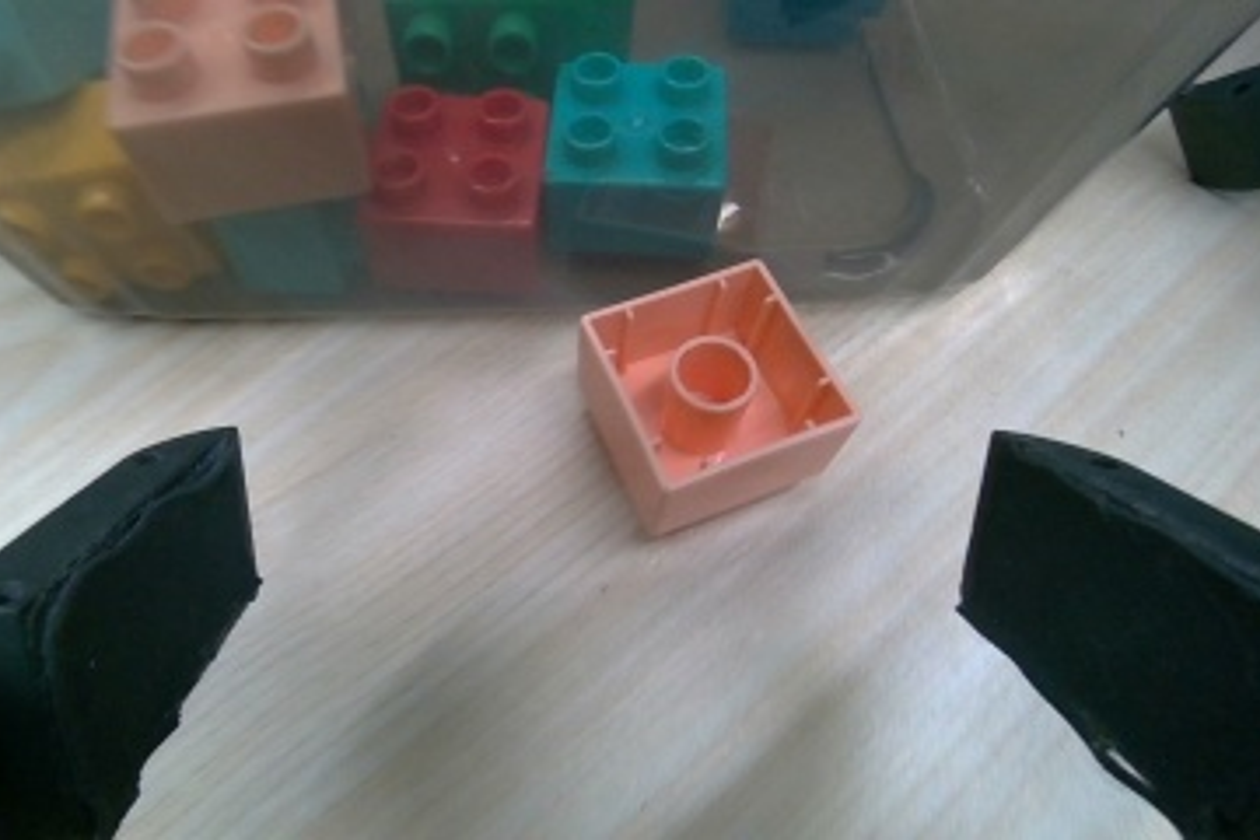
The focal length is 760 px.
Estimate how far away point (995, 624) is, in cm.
8.5
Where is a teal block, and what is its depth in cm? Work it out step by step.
Pixel: (638, 117)
Opposite edges: (547, 154), (726, 154)
Apparent span = 726 - 547 = 179 px
Physical span: about 2.5 cm
Depth = focal length * physical span / apparent span = 760 * 2.5 / 179 = 10.6 cm
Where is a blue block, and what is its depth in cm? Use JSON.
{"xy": [288, 246], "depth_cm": 12.5}
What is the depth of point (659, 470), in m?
0.109
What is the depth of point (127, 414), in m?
0.142
